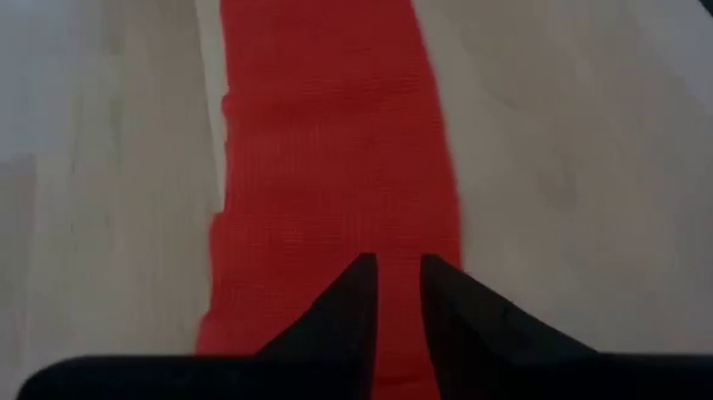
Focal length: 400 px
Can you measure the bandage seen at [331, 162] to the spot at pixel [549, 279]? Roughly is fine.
10 cm

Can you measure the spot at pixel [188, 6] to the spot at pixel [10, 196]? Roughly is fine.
13 cm

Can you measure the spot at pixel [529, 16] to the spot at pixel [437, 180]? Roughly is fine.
10 cm

